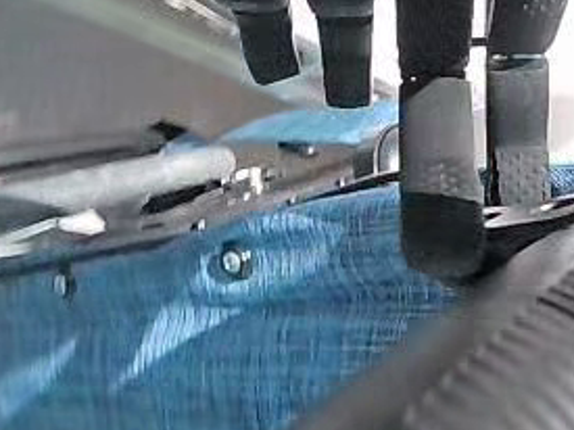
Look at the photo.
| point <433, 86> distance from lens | 126 millimetres |
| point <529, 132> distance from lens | 135 millimetres |
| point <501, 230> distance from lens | 107 millimetres |
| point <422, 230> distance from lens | 105 millimetres |
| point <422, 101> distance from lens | 125 millimetres |
